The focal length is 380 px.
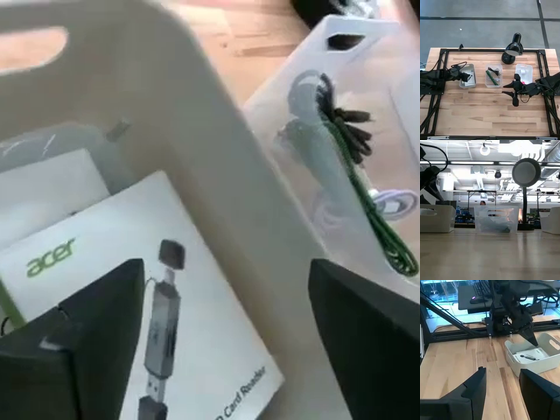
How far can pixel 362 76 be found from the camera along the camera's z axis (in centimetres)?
41.9

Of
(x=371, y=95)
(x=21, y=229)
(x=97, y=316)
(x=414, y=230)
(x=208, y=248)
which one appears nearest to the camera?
(x=97, y=316)

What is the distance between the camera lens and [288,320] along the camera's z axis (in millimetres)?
180

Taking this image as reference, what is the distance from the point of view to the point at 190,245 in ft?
0.594

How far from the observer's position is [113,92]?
0.588 ft

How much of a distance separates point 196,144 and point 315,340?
0.348ft

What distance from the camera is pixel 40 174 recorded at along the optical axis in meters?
0.159

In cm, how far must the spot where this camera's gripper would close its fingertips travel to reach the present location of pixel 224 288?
7.6

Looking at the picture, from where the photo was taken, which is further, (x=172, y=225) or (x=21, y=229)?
(x=172, y=225)

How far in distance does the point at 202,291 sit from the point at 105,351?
0.358 ft

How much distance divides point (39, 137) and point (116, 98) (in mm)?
41

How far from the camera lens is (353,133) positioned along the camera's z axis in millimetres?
317

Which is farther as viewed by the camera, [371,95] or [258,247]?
[371,95]

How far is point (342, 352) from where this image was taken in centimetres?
8.9

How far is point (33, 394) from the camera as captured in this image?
0.044m

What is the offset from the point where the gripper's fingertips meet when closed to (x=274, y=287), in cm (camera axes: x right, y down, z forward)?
(2.3, 1.6, 6.8)

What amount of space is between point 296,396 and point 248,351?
3.7 centimetres

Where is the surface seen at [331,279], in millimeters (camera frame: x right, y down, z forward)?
(30, 17, 93)

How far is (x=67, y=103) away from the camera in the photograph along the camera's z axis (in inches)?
6.88

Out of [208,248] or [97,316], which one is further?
[208,248]

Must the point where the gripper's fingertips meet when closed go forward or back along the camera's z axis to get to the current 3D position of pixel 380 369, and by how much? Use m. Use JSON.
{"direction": "back", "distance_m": 0.035}

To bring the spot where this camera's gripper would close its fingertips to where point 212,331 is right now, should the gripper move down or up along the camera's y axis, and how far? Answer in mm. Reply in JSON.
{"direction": "down", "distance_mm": 36}

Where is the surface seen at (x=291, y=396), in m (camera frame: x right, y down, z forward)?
(0.041, 0.095, 0.191)

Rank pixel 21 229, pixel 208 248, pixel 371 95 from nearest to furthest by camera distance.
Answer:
pixel 21 229
pixel 208 248
pixel 371 95

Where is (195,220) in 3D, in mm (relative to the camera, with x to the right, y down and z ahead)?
(-8, 5, 192)

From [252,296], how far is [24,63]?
167mm

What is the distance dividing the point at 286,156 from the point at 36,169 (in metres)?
0.163
